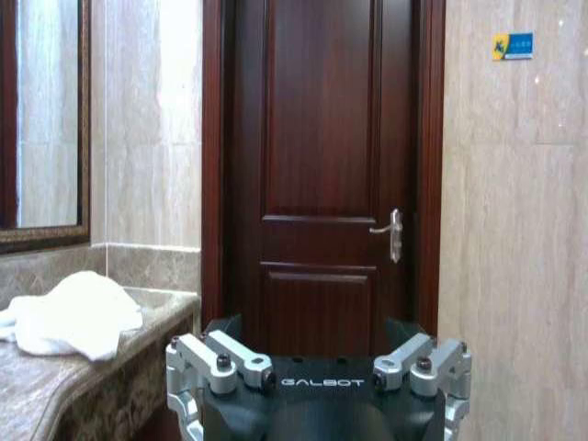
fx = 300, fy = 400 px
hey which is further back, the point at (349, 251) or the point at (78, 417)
the point at (349, 251)
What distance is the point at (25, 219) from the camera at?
109.7 cm
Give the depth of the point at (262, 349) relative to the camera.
114.9 cm
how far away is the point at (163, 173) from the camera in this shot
108.6 cm
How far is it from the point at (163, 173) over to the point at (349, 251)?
71.4 cm
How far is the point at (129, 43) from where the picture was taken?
109.3 cm
